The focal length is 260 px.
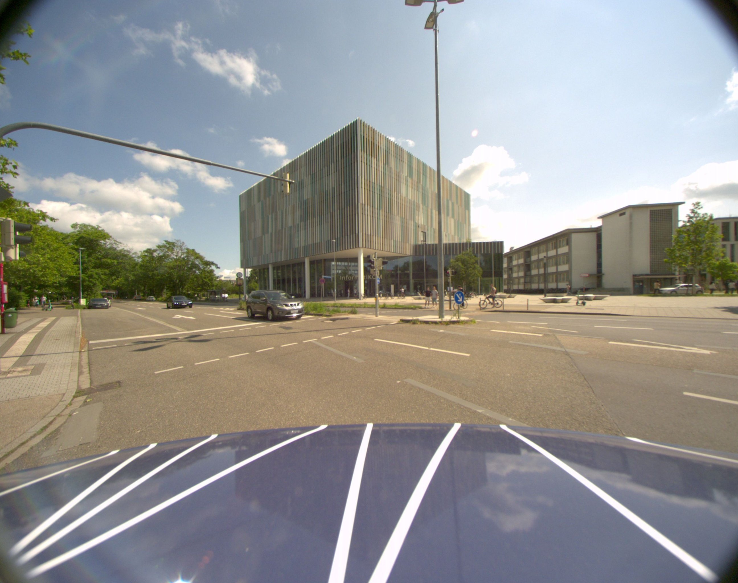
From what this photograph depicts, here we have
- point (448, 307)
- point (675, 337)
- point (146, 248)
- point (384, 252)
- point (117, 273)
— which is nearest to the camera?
point (675, 337)

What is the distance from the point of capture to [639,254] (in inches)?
1493

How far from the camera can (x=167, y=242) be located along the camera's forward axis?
64372 millimetres

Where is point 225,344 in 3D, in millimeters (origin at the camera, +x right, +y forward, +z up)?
(-4902, 8757, -1704)

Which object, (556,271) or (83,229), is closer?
(556,271)

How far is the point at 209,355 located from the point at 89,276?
48.7 meters

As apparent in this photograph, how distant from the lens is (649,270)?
37.7 m

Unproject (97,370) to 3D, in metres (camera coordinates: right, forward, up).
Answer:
(-6.50, 6.17, -1.82)

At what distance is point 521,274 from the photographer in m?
65.0

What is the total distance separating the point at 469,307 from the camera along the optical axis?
2246cm

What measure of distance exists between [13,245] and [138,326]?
33.3 ft

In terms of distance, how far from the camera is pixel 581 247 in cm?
4491

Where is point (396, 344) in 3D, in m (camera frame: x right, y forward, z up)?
(0.78, 7.72, -1.48)

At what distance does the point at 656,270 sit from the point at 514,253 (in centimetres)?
3236

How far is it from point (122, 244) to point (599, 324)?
2977 inches

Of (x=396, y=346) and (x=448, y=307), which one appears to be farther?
(x=448, y=307)

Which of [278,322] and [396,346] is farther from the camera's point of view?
[278,322]

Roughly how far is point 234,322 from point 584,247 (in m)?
54.8

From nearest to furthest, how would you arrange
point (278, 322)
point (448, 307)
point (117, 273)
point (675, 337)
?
1. point (675, 337)
2. point (278, 322)
3. point (448, 307)
4. point (117, 273)

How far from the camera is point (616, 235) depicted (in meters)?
40.2

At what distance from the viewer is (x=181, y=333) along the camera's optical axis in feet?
37.7

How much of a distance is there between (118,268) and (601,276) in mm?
101034

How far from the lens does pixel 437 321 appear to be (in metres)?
11.4
